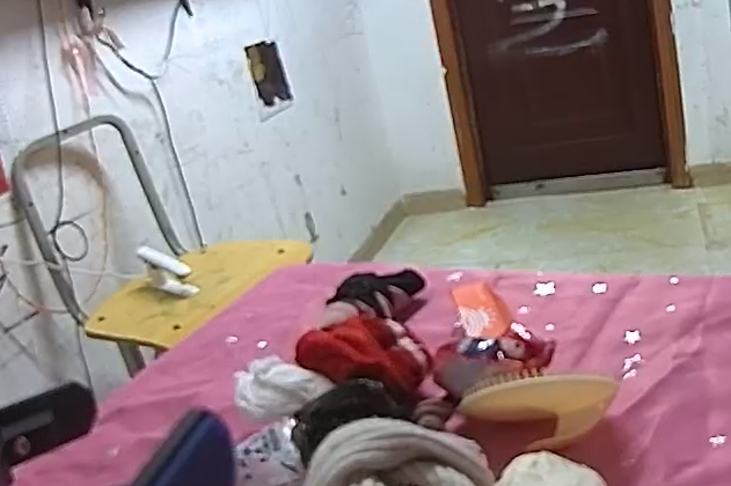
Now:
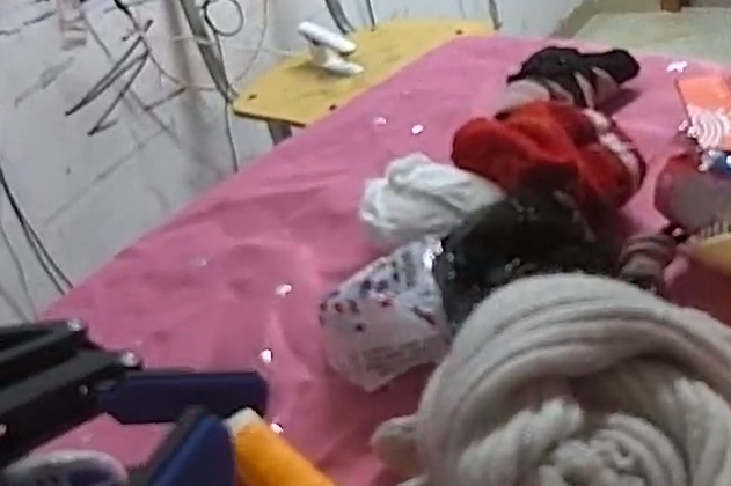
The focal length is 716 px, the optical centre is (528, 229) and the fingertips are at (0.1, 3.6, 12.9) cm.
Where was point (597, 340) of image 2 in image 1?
[386, 449]
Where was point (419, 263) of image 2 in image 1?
[281, 435]
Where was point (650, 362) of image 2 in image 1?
[420, 461]
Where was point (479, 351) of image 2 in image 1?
[323, 461]
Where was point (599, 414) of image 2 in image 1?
out of view
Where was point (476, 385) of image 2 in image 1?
[324, 477]
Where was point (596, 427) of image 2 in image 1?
out of view
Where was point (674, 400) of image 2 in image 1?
[435, 477]
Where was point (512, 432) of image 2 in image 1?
out of view
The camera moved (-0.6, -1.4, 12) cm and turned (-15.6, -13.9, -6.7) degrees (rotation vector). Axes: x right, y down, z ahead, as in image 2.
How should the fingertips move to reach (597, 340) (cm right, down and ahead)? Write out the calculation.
Match in image 1: (386, 449)
Lens distortion: too large to triangulate
Depth ≈ 12.7 cm
Right of the camera = (x − centre x) × depth / focal length = (597 − 528) × 12.7 / 716 = 1.2 cm
Down from the camera = (y − centre y) × depth / focal length = (340 − 229) × 12.7 / 716 = 2.0 cm
From the fingertips = (right, down, depth) − fingertips = (1.2, 2.0, 12.7) − (0.1, 3.6, 12.9) = (1.1, -1.6, -0.2) cm
Between the fingers? maybe
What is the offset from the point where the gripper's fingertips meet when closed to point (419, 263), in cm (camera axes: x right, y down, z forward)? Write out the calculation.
Match in image 1: (281, 435)
Lens distortion: too large to triangulate
Depth ≈ 23.7 cm
Right of the camera = (x − centre x) × depth / focal length = (419 − 528) × 23.7 / 716 = -3.6 cm
Down from the camera = (y − centre y) × depth / focal length = (263 − 229) × 23.7 / 716 = 1.1 cm
From the fingertips = (right, down, depth) − fingertips = (-3.6, 1.1, 23.7) − (0.1, 3.6, 12.9) = (-3.7, -2.5, 10.8) cm
Between the fingers? no
